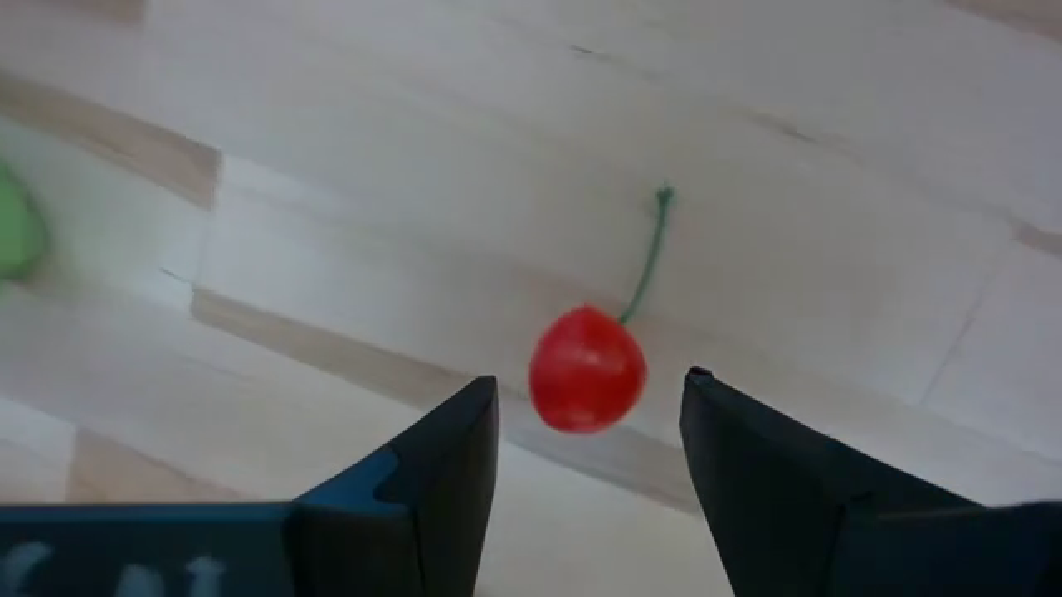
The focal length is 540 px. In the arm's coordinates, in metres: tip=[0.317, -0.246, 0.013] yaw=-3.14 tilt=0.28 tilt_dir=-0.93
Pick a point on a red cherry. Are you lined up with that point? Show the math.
Red cherry: at (584, 368)
Where the gripper would land: (586, 397)
Gap right in the picture ≈ -0.001 m
Gap up in the picture ≈ 0.007 m
Picture right, in the arm's axes = (cos(yaw), sin(yaw)) = (cos(-3.14), sin(-3.14)) = (-1.000, -0.002)
Picture up, in the arm's axes = (-sin(yaw), cos(yaw)) = (0.002, -1.000)
Move = gap right * picture right + gap up * picture up = -0.001 * (-1.000, -0.002) + 0.007 * (0.002, -1.000) = (0.001, -0.007) m
New position = tip + move = (0.317, -0.246) + (0.001, -0.007) = (0.318, -0.253) m
Length of the move = sqrt(0.001^2 + (-0.007)^2) = 0.007 m
Lined up (within 0.02 m)? 0.007 < 0.02, so yes
